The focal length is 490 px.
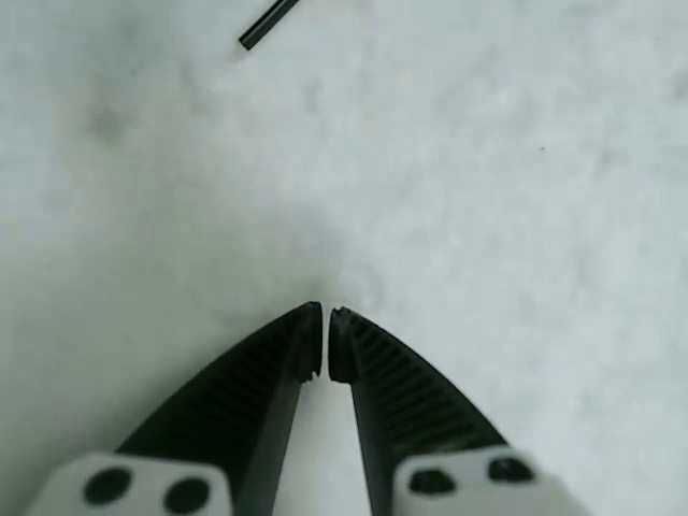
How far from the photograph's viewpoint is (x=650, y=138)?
13.7cm

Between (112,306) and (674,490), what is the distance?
6.22 inches

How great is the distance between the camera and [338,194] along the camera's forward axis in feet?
0.446

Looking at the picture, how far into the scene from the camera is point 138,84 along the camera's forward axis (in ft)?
0.455

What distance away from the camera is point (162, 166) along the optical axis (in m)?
0.137

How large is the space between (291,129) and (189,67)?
34mm

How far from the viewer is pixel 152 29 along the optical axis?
14.0cm

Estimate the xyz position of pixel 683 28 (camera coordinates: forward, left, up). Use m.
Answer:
(0.140, -0.100, 0.064)

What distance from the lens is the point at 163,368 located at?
13.2 cm

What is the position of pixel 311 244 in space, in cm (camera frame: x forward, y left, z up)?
(13.5, 0.7, 0.2)

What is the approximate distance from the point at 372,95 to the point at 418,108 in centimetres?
1.4

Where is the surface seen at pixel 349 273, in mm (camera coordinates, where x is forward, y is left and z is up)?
(134, -3, -6)

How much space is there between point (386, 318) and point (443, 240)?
0.088 feet

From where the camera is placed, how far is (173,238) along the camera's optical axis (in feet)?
0.443

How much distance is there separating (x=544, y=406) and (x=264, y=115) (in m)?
0.110

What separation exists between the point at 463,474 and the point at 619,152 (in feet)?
0.346

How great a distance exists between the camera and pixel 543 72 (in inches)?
5.48

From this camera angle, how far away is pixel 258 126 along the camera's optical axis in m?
0.138
